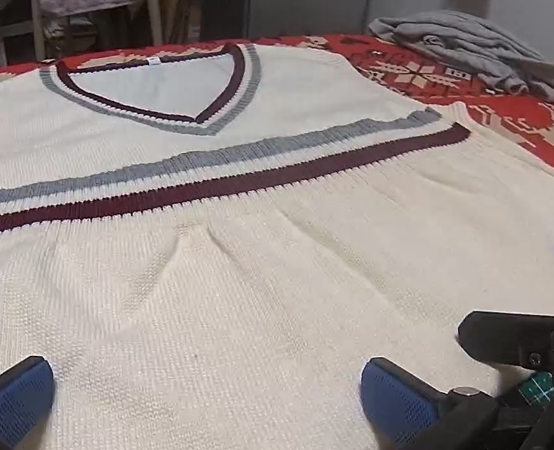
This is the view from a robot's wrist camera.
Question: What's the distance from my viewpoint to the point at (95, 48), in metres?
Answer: 1.564 m

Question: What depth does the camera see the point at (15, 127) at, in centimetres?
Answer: 29.4 cm

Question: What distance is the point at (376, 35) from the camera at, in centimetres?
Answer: 59.7 cm

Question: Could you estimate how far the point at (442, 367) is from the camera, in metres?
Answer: 0.163 m

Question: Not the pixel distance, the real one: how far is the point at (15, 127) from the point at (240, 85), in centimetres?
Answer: 17.7 cm

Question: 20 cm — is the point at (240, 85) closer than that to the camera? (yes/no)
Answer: No

